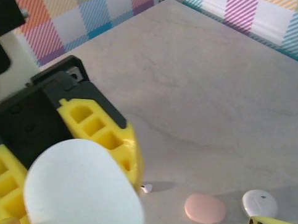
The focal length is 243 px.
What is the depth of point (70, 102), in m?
0.13
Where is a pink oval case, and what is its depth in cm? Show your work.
Location: (205, 209)
Edge pixels: (184, 204), (225, 214)
Apparent span = sqrt((225 - 184)^2 + (214 - 204)^2) = 42 px
Physical span: about 6.0 cm
Depth = focal length * physical span / apparent span = 243 * 6.0 / 42 = 34.7 cm
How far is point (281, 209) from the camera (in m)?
0.37
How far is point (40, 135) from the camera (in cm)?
15.5
